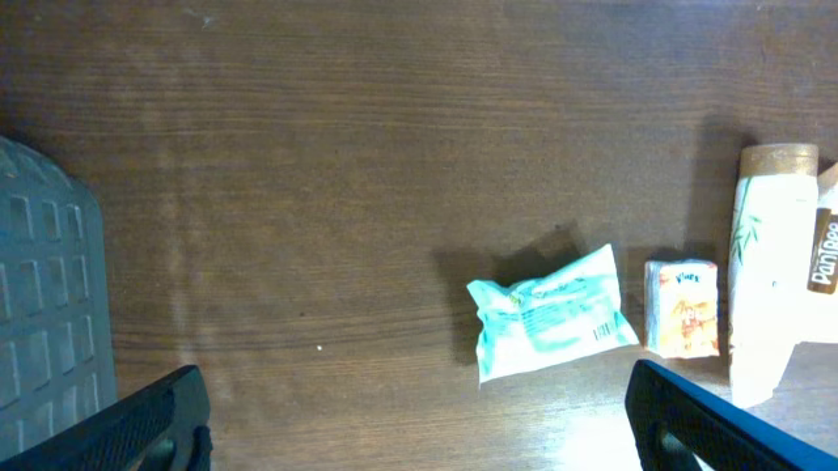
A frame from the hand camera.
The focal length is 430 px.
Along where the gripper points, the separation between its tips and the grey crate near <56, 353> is 10.8 cm.
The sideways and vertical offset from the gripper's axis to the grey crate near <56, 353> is 19.9 cm left and 8.8 cm down.
